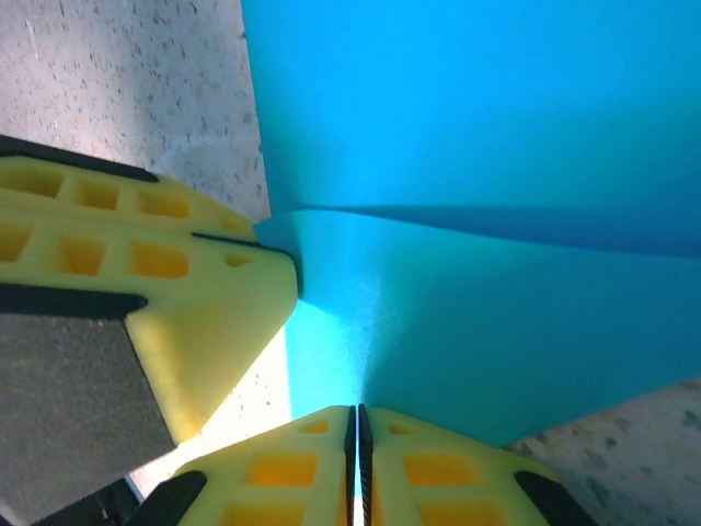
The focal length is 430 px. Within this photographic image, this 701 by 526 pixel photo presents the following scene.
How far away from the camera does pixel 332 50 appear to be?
73 millimetres

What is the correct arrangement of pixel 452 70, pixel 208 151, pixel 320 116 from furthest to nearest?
pixel 208 151, pixel 320 116, pixel 452 70

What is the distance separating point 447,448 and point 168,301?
0.050 metres

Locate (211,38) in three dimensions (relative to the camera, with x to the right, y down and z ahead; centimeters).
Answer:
(-3.3, -5.4, 10.0)

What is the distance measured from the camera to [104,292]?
6.2 centimetres

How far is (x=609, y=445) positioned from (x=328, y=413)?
47mm

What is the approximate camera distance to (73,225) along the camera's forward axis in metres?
0.072

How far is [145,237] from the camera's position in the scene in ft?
0.251

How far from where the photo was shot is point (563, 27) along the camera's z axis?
4.9 cm

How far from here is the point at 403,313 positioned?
0.255 ft

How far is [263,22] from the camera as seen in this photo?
8.4cm

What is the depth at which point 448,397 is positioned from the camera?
7.5 cm

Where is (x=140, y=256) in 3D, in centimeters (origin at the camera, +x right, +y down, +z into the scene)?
(-3.8, -0.2, 7.6)

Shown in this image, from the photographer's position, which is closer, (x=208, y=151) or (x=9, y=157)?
(x=9, y=157)

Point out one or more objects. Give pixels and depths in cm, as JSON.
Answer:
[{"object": "paper", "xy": [493, 209], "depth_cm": 6.1}]

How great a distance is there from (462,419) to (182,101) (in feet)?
0.351

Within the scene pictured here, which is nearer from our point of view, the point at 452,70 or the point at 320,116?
the point at 452,70
